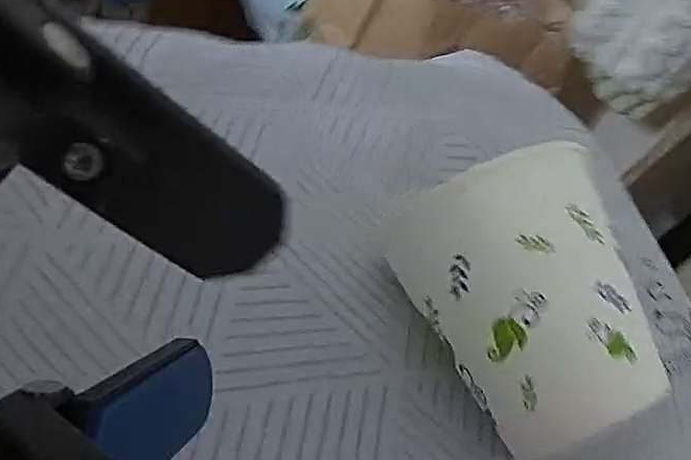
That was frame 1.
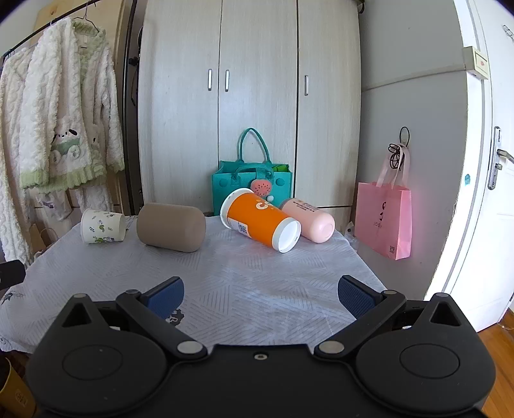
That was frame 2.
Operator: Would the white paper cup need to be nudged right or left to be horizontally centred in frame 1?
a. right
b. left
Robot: b
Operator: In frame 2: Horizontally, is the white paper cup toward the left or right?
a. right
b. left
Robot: b
